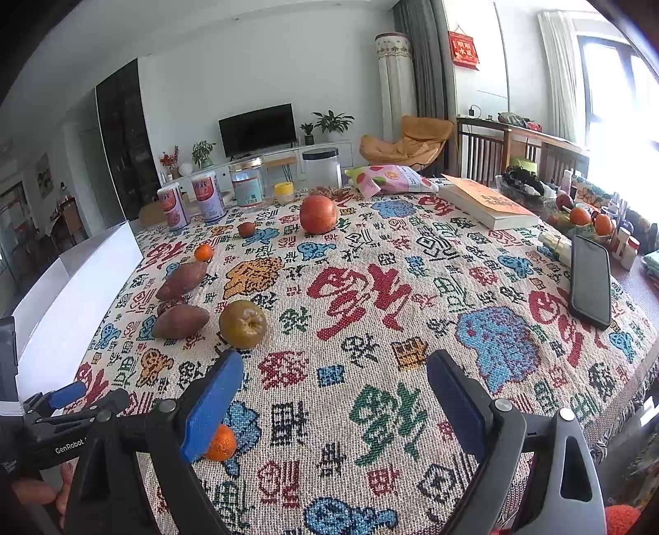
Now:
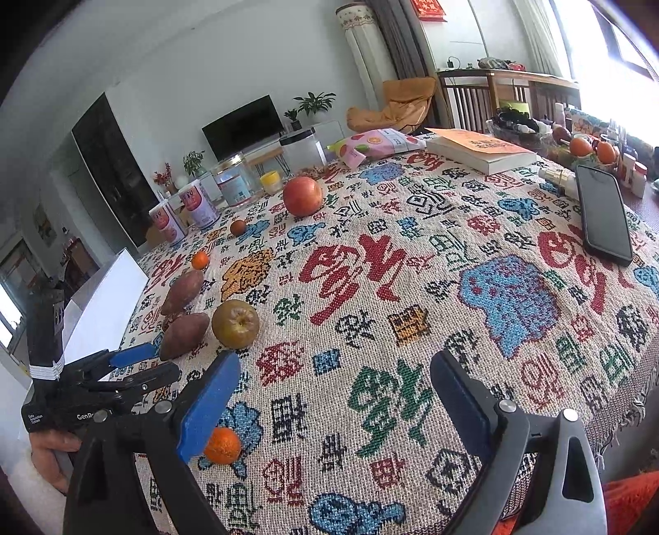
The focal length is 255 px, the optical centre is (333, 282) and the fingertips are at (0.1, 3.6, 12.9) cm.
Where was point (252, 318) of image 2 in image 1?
[262, 322]
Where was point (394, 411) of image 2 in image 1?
[392, 427]
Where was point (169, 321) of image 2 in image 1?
[166, 306]
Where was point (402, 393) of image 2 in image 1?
[400, 412]
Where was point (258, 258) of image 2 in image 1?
[265, 264]
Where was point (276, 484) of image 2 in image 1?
[272, 485]
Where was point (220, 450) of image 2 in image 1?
[217, 447]
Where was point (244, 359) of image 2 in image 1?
[246, 360]
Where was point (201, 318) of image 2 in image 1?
[201, 311]
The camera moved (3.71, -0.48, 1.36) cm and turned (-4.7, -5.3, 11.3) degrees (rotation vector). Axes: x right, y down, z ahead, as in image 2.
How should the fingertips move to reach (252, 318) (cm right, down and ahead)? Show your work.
Match in image 1: (262, 322)
Lens distortion: small
Corrected for the turn = (262, 322) rotated by (4.7, 5.3, -11.3) degrees = (294, 311)
Disparity in x = 294 - 252 = 42 px
Pixels from centre = 294 - 333 = -39 px
Depth = (focal length × move right - pixels from centre × move ahead) / disparity = (255 × 3.71 - (-39) × 1.36) / 42 = (946.05 - (-53.04)) / 42 = 999.09 / 42 = 23.8 cm
Right of the camera ≈ -7.9 cm
Down from the camera ≈ 3.5 cm
From the fingertips = (right, down, depth) - fingertips = (-7.9, 3.5, 23.8) - (0.1, 3.6, 12.9) = (-8.0, -0.1, 10.9) cm
Between the fingers? no
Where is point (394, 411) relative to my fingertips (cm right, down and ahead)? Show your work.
Match in image 1: (392, 427)
Lens distortion: too large to triangulate
Depth by eye ≈ 15.4 cm
Right of the camera ≈ 4.2 cm
Down from the camera ≈ 8.8 cm
From the fingertips = (right, down, depth) - fingertips = (4.2, 8.8, 15.4) - (0.1, 3.6, 12.9) = (4.1, 5.2, 2.5) cm
Between the fingers? no
